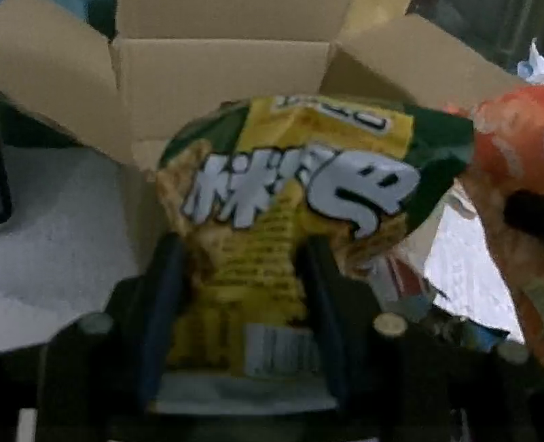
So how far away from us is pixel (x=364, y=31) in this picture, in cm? That's 46.6cm.
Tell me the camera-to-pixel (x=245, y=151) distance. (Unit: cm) It's 12.8cm away.
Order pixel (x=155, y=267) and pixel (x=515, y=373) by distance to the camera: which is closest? I'd say pixel (x=515, y=373).
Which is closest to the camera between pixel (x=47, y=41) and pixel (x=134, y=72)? Pixel (x=47, y=41) is in front.
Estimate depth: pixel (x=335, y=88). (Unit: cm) Estimated at 48.3cm.
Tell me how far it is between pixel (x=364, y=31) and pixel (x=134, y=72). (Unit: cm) It comes to 28.1cm.
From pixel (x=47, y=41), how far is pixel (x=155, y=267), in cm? 24.0cm or so.
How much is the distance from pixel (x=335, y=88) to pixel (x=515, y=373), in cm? They're about 45.7cm apart.
